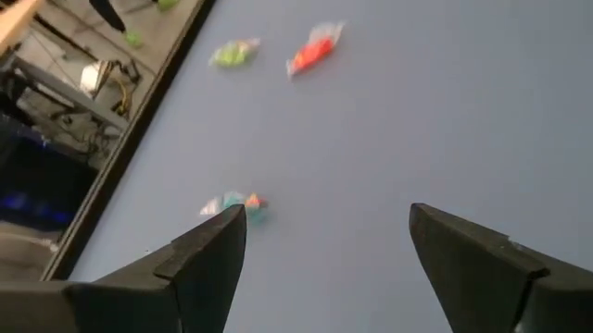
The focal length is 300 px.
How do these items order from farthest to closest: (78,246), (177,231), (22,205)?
(22,205), (78,246), (177,231)

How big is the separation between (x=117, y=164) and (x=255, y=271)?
0.906 feet

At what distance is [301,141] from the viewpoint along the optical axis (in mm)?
281

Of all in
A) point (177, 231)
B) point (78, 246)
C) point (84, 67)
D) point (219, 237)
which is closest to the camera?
point (219, 237)

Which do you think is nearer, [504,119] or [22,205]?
[504,119]

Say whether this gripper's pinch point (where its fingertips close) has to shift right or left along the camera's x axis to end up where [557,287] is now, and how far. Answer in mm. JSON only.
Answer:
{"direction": "right", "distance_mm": 36}

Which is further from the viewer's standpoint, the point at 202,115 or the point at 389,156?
the point at 202,115

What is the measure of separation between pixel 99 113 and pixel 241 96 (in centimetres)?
204.9

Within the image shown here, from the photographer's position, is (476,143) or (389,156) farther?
(389,156)

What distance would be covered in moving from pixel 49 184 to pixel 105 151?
1.344ft

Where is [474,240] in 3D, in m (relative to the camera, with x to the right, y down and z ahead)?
(0.044, 0.018, 0.074)

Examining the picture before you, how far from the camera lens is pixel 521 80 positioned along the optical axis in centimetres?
21.3

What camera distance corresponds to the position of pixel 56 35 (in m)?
2.792

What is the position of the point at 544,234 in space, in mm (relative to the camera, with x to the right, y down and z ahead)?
(138, 37, 167)

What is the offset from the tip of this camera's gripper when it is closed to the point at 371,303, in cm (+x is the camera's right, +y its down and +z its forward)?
(3.6, 6.7, 8.1)

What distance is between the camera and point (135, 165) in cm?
39.6

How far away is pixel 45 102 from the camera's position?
2392mm

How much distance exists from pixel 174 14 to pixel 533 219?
11.113 ft

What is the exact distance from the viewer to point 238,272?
0.100 m

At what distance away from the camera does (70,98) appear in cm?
183.8

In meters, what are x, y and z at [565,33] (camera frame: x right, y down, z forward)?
(0.191, -0.097, 0.213)

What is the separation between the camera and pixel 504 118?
20.6 centimetres

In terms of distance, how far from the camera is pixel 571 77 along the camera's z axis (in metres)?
0.198

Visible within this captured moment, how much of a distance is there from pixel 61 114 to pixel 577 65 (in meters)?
3.108

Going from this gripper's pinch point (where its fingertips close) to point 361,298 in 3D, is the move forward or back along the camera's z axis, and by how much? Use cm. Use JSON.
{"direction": "forward", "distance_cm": 8.5}

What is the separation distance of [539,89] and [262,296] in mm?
246

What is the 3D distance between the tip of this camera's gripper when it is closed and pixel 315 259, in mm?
122
